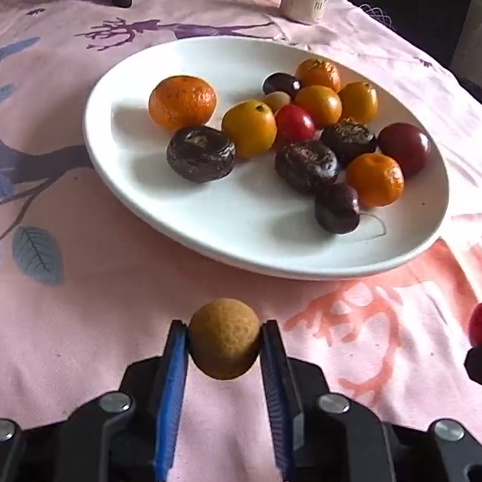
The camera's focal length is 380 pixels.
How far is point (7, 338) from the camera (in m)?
0.159
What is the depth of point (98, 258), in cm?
19.7
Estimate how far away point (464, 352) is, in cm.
18.8
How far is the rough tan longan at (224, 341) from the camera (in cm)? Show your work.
True span ≈ 2.6 cm
Edge pixels: (224, 298), (224, 380)
Span in pixels = 380 − 298 = 82 px
Depth = focal length × true span / span in pixels = 380 × 2.6 / 82 = 12.0 cm
